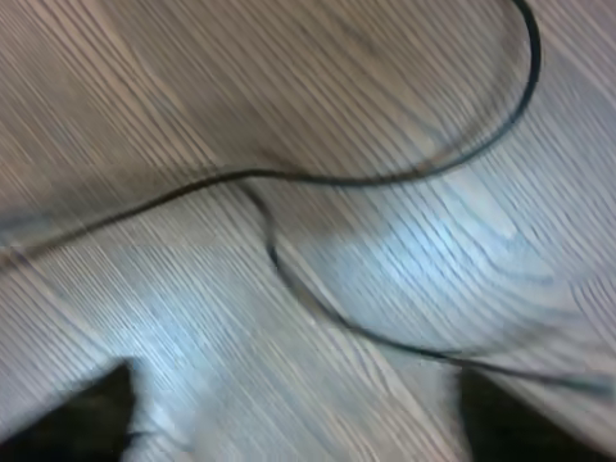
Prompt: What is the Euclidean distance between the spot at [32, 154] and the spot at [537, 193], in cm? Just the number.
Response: 35.0

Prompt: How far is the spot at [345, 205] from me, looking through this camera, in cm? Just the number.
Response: 28.1

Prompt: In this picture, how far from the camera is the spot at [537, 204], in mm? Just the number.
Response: 269

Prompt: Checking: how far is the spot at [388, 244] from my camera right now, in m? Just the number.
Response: 0.282

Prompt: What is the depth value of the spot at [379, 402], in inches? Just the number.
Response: 11.8

